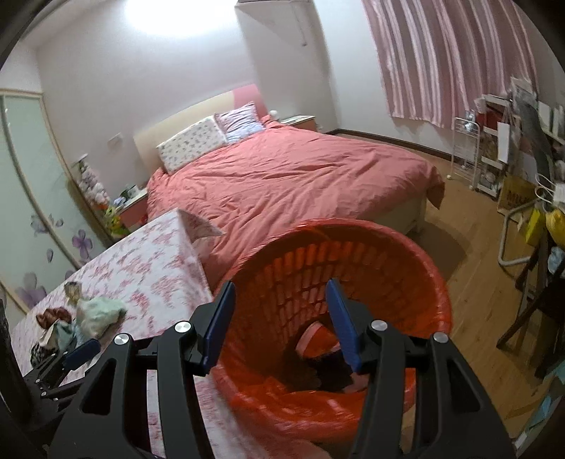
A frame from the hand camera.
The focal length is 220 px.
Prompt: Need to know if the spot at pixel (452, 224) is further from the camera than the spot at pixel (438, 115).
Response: No

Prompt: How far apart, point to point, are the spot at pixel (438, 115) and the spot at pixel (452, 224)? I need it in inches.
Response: Approx. 46.4 inches

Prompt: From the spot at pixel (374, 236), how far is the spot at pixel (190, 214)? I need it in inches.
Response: Approx. 18.1 inches

